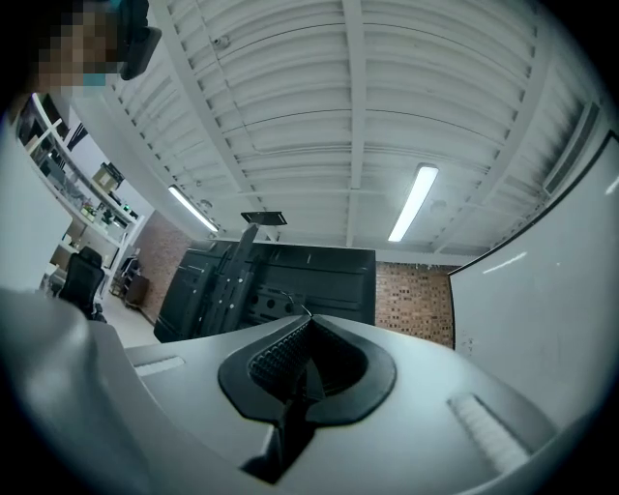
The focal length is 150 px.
Q: Give me the range from the camera to the spot at pixel <307, 251>.
A: approximately 0.7 m
Q: does the camera sit more than 0.86 m from the spot at pixel <268, 178>
Reply YES or NO.
A: YES
Q: The spot at pixel <331, 301> or the spot at pixel <441, 243>: which one is farther away from the camera?
A: the spot at pixel <441, 243>
